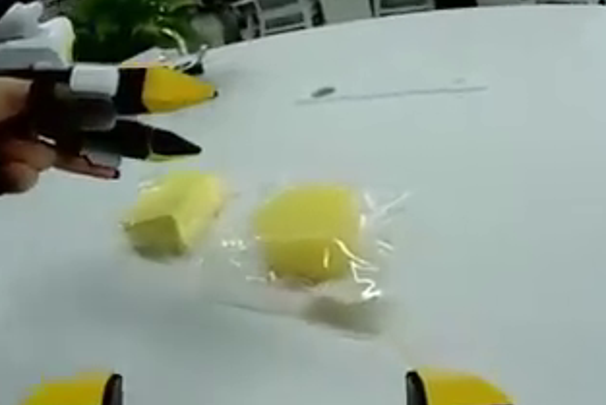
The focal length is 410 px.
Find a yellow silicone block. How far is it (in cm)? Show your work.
Position in the image: (306, 229)
Edge pixels: (256, 233), (359, 233)
Span in pixels = 359 - 256 = 103 px
Real span: about 7.6 cm
Depth = focal length * real span / span in pixels = 410 * 7.6 / 103 = 30.3 cm
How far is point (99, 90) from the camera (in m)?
0.26
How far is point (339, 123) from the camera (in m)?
0.51
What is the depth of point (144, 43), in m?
0.78
